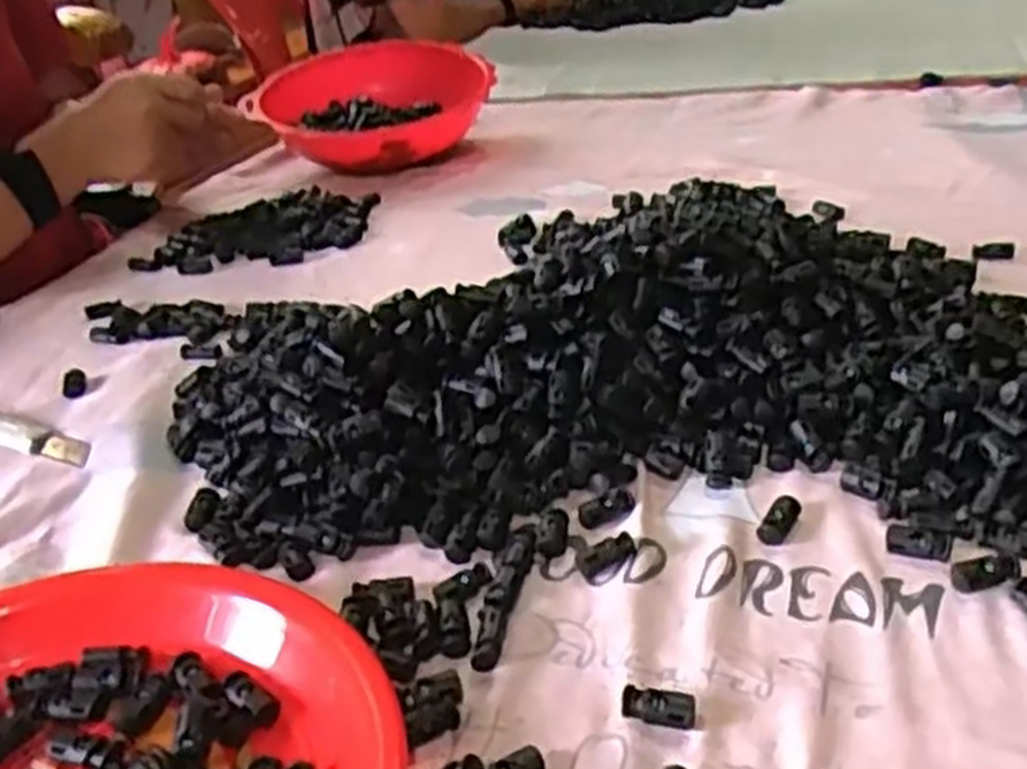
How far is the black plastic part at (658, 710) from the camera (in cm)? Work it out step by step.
Edge pixels: (621, 702), (696, 713)
Physical size ~ 2.8 cm
Size in pixels = sqrt((696 - 621)**2 + (713 - 702)**2) = 76 px
Focal length ~ 1030 px
Distance = focal length * physical size / size in pixels = 1030 * 2.8 / 76 = 37.9 cm
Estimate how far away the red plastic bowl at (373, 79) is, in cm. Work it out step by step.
Edge pixels: (237, 106), (495, 74)
Physical size ~ 27.9 cm
Size in pixels = sqrt((495 - 237)**2 + (106 - 74)**2) = 260 px
Distance = focal length * physical size / size in pixels = 1030 * 27.9 / 260 = 110.5 cm
